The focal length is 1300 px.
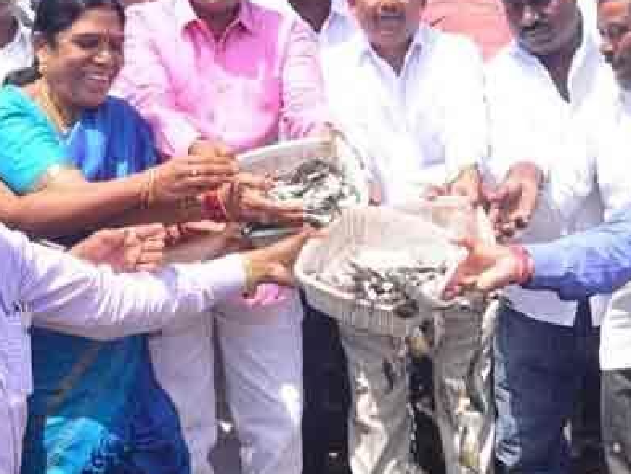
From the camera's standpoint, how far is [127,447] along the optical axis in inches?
160

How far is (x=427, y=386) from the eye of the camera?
498 centimetres

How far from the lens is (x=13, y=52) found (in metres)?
6.03

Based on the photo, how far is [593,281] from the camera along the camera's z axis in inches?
159

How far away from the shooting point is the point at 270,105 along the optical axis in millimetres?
4662

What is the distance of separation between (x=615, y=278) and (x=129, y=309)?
1514 mm

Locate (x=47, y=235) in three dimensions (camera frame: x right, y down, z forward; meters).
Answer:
(-0.82, 0.00, 4.02)

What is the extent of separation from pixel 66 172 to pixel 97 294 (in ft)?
1.79

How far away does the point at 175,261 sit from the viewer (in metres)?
4.25

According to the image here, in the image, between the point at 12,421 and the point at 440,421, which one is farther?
the point at 440,421

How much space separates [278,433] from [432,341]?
64 cm

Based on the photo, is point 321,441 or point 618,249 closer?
point 618,249

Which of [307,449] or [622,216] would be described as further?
[307,449]

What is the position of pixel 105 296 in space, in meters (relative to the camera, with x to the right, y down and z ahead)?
(-0.59, 0.17, 3.67)

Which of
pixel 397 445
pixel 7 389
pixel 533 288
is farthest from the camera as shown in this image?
pixel 397 445

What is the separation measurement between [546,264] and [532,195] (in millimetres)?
717

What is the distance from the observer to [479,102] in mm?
4975

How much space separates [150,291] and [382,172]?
1409 millimetres

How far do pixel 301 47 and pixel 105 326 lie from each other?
1.52 meters

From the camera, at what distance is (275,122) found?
4.68 meters

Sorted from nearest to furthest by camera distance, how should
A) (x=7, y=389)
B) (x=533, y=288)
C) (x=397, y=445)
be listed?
(x=7, y=389) < (x=533, y=288) < (x=397, y=445)

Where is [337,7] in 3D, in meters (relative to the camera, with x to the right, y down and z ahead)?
(0.09, -0.93, 5.32)

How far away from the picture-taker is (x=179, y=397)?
15.0 ft
